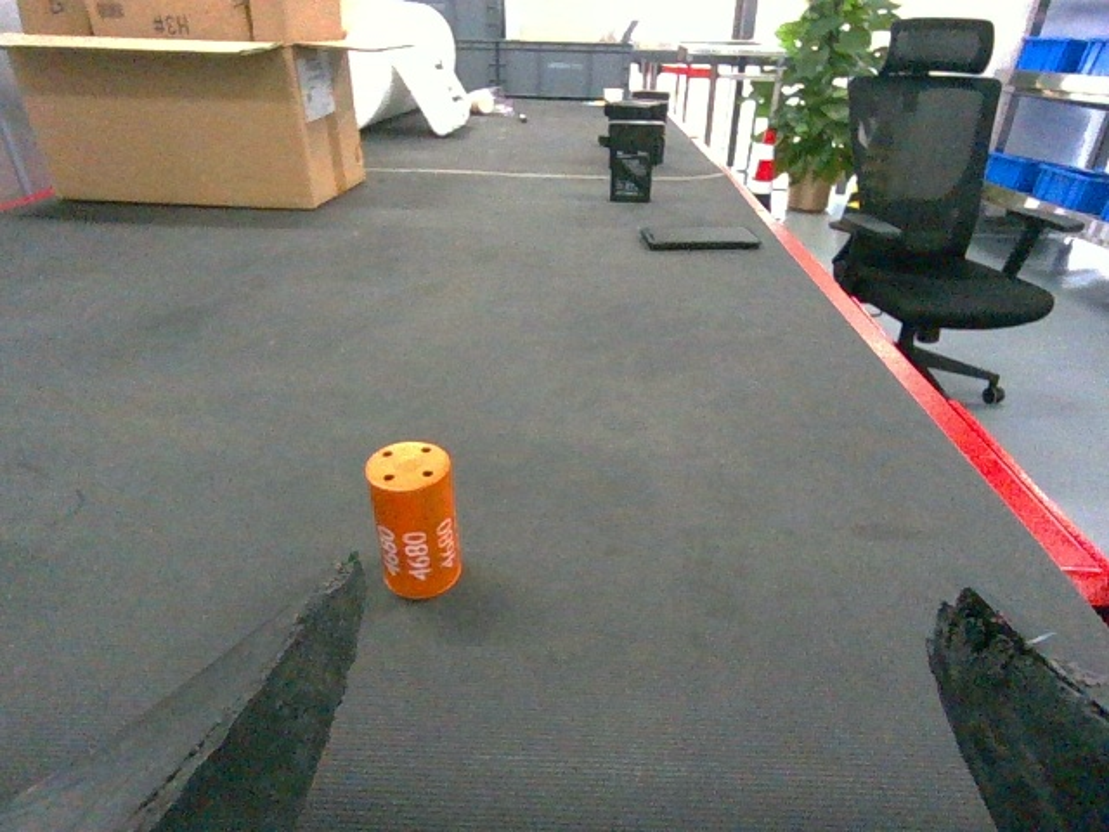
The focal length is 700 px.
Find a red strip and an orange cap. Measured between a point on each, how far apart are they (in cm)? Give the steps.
Red strip: at (945, 425), depth ≈ 58.7 cm
Orange cap: at (413, 517), depth ≈ 36.3 cm
Gap in the image plane ≈ 40.3 cm
Depth gap = 58.7 − 36.3 = 22.4 cm
Straight-line distance = √(gap in the image plane² + depth gap²) = √(40.3² + 22.4²) = 46.1 cm
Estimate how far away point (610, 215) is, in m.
1.155
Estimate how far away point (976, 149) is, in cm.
208.1
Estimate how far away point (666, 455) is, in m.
0.532
